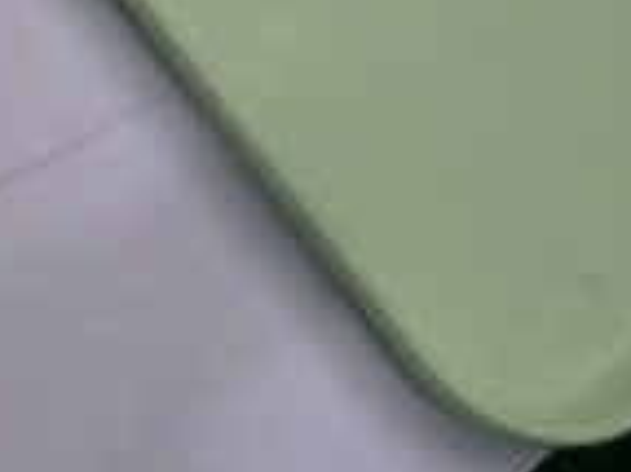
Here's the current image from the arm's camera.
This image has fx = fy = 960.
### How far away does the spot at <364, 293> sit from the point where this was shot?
About 19 cm

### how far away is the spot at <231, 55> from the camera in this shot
About 21 cm

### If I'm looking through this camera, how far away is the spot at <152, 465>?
About 17 cm

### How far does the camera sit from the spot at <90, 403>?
About 17 cm

